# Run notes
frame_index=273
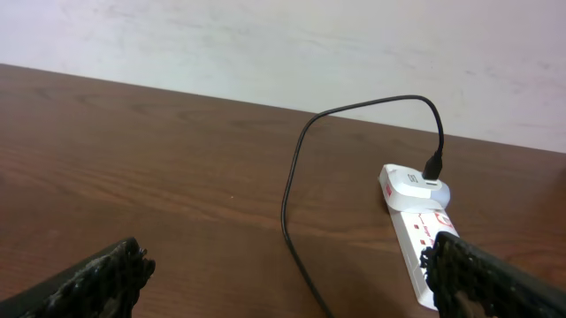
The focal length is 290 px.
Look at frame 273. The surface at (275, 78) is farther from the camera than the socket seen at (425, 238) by 285 mm.
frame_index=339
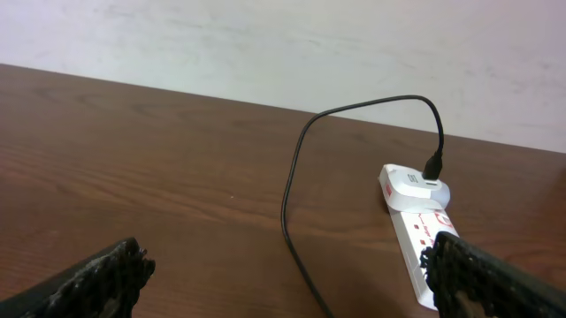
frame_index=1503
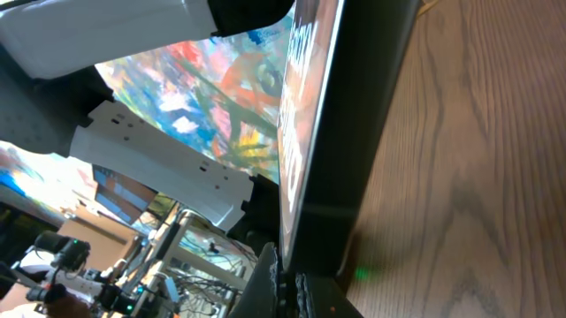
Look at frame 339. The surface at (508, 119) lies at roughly 577 mm from the camera.
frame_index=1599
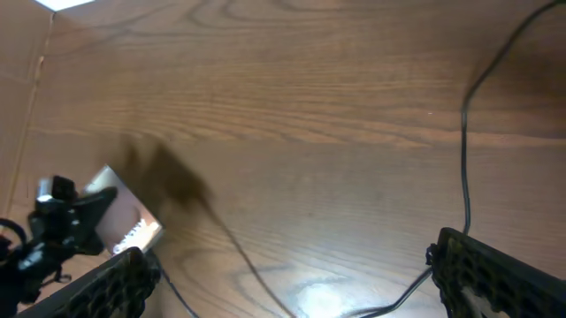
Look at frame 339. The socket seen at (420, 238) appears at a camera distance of 302 mm.
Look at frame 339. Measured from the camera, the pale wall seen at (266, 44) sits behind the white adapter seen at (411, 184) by 223 mm.
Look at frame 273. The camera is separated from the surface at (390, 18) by 512 mm.
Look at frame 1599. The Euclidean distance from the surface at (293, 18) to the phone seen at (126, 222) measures 410 mm.
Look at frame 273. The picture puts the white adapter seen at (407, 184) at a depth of 333 mm.
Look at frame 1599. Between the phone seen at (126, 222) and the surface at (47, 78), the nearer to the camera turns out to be the phone seen at (126, 222).
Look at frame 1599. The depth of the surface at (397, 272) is 353 mm.
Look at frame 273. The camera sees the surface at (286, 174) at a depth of 408 mm.
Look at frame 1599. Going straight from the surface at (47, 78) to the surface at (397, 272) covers 941 mm.
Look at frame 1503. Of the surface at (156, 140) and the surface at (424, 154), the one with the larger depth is the surface at (424, 154).
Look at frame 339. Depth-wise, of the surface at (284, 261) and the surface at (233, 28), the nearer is the surface at (284, 261).
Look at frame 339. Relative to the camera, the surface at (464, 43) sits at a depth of 518 mm.
